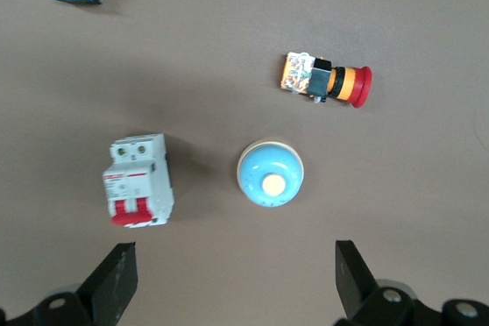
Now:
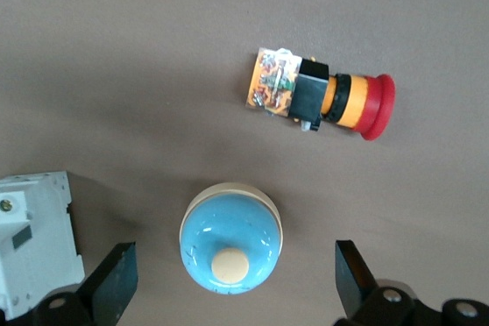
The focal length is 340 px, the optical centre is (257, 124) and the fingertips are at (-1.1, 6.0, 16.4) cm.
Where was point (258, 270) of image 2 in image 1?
[290, 188]
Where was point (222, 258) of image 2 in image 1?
[268, 180]
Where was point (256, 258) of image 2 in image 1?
[288, 181]
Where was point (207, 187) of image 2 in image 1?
[253, 141]
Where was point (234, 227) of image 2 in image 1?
[274, 163]
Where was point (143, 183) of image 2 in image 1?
[211, 140]
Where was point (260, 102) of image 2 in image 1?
[289, 85]
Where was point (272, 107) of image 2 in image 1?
[296, 88]
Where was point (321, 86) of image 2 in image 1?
[326, 74]
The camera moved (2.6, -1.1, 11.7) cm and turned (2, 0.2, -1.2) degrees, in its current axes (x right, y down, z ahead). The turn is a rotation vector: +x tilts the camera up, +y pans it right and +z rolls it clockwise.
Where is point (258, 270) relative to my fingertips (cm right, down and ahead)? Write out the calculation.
In image 1: (290, 188)
Lens distortion: small
Corrected for the turn = (290, 188) rotated by (-2, -0.2, 1.2) degrees = (288, 201)
Shift in y = 201 - 270 = -69 px
Pixels from centre = 201 - 124 = 77 px
Depth = (focal length * move down - pixels from centre * move ahead) / shift = (340 * (-1.1) - 77 * 11.7) / (-69) = (-374 - 900.9) / (-69) = -1274.9 / (-69) = 18.5 cm
Right of the camera = (x - centre x) * depth / focal length = (258 - 257) * 18.5 / 340 = 0.1 cm
Down from the camera = (y - centre y) * depth / focal length = (270 - 124) * 18.5 / 340 = 7.9 cm
From the fingertips = (right, down, depth) - fingertips = (0.1, 7.9, 18.5) - (-1.1, 6.0, 16.4) = (1.2, 1.9, 2.1) cm
If I closed now, would that point be between the fingertips? no
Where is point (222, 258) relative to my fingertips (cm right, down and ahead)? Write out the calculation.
In image 1: (268, 180)
Lens distortion: small
Corrected for the turn = (268, 180) rotated by (-2, -0.2, 1.2) degrees = (266, 192)
Shift in y = 192 - 258 = -66 px
Pixels from centre = 192 - 124 = 68 px
Depth = (focal length * move down - pixels from centre * move ahead) / shift = (340 * (-1.1) - 68 * 11.7) / (-66) = (-374 - 795.6) / (-66) = -1169.6 / (-66) = 17.7 cm
Right of the camera = (x - centre x) * depth / focal length = (222 - 257) * 17.7 / 340 = -1.8 cm
Down from the camera = (y - centre y) * depth / focal length = (258 - 124) * 17.7 / 340 = 7.0 cm
From the fingertips = (right, down, depth) - fingertips = (-1.8, 7.0, 17.7) - (-1.1, 6.0, 16.4) = (-0.7, 1.0, 1.3) cm
If I closed now, would that point be between the fingertips? maybe
